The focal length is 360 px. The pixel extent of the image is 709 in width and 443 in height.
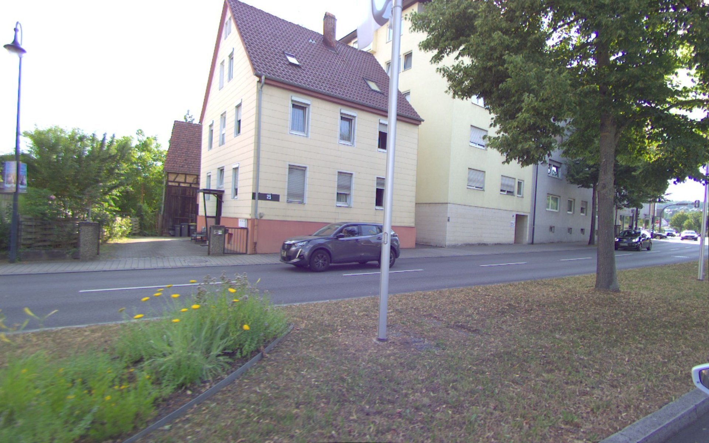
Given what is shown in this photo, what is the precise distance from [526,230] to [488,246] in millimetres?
7905

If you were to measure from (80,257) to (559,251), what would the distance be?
22328mm

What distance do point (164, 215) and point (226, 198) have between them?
14.4 meters

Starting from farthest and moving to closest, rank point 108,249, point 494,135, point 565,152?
point 108,249 > point 565,152 > point 494,135

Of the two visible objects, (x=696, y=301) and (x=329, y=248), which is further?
(x=329, y=248)

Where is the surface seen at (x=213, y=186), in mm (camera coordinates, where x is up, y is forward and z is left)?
(1941, 19377, 7636)

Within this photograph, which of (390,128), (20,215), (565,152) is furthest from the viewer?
(20,215)

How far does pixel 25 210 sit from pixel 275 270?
29.8ft

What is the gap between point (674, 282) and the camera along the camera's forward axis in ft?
29.2

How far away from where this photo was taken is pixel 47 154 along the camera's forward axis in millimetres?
14248

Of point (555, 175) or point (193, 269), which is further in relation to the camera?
point (555, 175)

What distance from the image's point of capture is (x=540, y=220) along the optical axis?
29.8m

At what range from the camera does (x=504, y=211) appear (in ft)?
86.6

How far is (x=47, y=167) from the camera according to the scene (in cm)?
1364

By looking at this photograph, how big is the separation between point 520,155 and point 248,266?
28.2 feet

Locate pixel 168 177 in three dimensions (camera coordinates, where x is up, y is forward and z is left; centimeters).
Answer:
(356, 2873, 1487)

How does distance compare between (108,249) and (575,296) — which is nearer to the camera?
(575,296)

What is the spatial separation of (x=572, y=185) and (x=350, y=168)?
84.7 ft

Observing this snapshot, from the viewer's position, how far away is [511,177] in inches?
1057

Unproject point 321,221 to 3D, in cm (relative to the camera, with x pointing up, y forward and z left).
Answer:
(12, 1687, 164)

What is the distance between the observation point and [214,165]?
766 inches

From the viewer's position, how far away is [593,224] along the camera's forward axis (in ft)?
23.6

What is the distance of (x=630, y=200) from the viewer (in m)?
37.9
